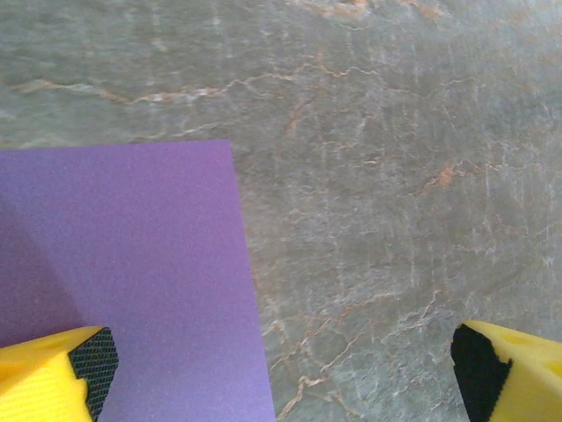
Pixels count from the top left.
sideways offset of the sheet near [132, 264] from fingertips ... left by 0.043 m
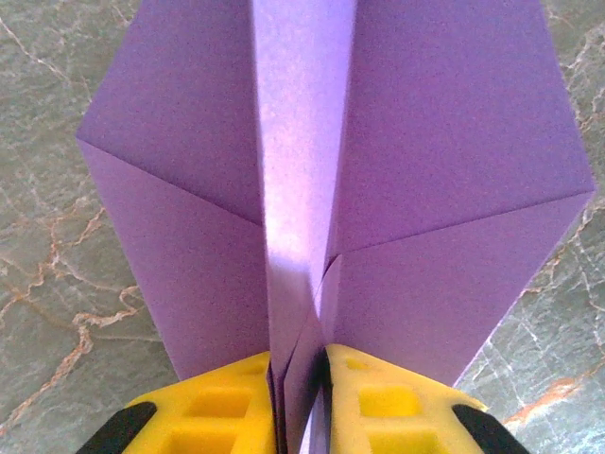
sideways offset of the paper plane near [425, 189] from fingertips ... right by 0.029 m
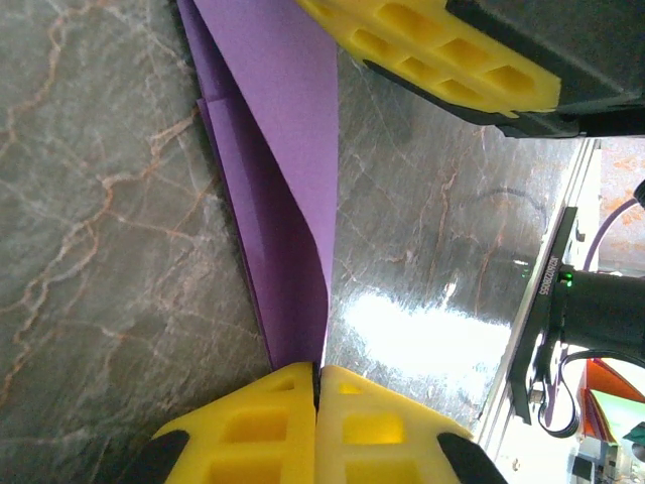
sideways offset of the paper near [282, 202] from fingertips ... left by 0.009 m
